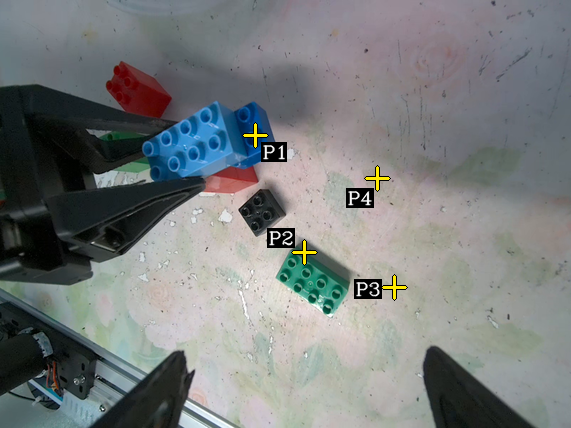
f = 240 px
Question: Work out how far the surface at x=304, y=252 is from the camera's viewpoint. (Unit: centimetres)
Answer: 24.1 centimetres

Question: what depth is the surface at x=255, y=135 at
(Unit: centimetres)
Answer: 16.3 centimetres

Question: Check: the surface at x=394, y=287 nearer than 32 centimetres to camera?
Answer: yes

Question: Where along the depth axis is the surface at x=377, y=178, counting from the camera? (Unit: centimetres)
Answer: 21.7 centimetres

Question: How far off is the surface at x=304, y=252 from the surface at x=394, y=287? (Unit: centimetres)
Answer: 8.9 centimetres

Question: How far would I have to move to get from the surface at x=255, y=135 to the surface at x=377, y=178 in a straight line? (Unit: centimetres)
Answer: 11.8 centimetres

